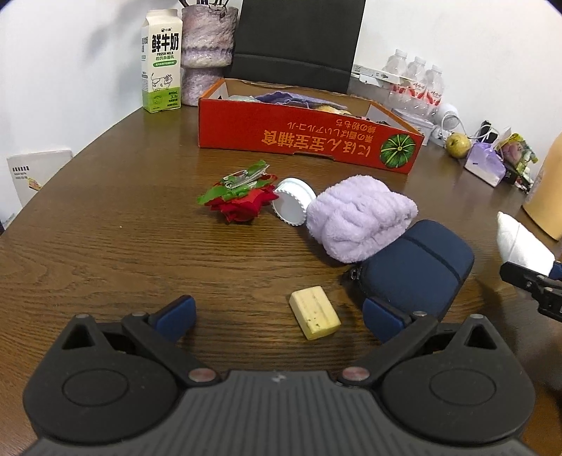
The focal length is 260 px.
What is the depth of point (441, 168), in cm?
45.3
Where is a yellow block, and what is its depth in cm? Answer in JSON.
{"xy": [317, 317], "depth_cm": 14.8}
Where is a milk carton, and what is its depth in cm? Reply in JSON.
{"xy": [161, 57], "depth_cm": 39.2}
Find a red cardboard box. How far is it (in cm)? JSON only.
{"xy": [241, 125], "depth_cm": 31.3}
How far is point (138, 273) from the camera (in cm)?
16.6
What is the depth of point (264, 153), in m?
0.342
